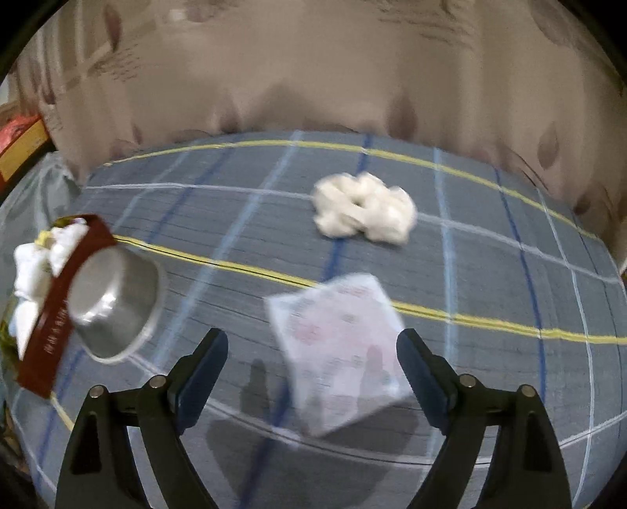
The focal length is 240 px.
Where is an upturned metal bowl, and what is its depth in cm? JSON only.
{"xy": [113, 301], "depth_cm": 14.2}
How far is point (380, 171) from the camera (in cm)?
27.5
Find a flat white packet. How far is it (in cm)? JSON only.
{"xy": [341, 348], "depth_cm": 13.7}
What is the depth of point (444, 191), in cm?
24.9
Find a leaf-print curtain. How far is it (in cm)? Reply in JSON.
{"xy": [314, 78], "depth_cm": 26.5}
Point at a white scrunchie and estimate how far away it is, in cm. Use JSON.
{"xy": [363, 211], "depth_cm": 18.9}
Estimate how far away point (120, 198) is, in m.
0.300
